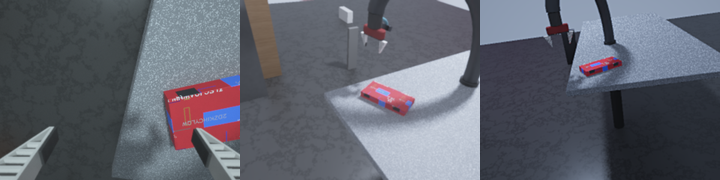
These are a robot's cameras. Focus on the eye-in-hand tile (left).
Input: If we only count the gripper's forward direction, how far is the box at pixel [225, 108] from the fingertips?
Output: ~4.7 in
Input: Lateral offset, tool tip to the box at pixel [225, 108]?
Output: right 6.0 in
